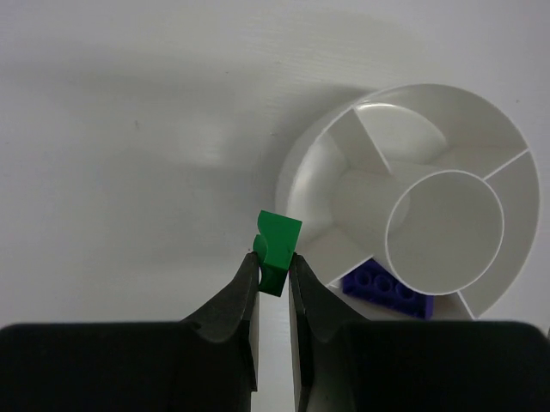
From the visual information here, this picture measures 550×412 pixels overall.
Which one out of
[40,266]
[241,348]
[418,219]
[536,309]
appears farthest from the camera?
[536,309]

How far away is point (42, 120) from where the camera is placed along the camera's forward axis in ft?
0.78

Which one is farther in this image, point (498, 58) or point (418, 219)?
point (498, 58)

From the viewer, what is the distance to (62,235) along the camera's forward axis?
25.3cm

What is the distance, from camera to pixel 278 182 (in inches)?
10.30

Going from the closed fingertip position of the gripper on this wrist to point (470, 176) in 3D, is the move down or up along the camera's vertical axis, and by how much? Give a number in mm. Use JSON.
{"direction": "up", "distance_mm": 37}

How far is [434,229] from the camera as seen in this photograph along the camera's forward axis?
0.698ft

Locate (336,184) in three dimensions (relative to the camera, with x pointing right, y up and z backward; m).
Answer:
(0.040, 0.019, -0.248)

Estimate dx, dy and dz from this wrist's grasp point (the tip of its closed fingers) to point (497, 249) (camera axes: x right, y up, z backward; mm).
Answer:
(109, 2, -16)

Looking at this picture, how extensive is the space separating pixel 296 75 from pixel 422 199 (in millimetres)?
128

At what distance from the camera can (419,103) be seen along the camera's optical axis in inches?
8.56

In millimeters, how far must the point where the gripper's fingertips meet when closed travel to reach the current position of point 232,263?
131

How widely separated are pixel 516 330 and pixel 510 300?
345mm

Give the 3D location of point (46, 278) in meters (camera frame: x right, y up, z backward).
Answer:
(-0.180, -0.053, -0.257)

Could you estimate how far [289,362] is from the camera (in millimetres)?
296

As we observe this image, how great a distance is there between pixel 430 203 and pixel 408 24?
14.1 cm

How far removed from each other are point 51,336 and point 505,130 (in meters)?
0.22

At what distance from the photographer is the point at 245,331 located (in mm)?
70

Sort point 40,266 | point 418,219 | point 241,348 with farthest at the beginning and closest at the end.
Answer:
point 40,266, point 418,219, point 241,348

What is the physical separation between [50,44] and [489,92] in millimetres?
330

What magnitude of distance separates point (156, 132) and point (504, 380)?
25.4cm

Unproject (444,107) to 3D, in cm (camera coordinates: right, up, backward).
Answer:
(10.0, 6.3, -20.5)

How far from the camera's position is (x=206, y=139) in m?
0.25

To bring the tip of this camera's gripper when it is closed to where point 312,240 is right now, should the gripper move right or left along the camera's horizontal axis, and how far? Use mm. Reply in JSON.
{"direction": "right", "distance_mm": 25}

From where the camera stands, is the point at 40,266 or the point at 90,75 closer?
the point at 90,75

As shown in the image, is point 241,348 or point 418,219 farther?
point 418,219

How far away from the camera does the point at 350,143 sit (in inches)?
8.26
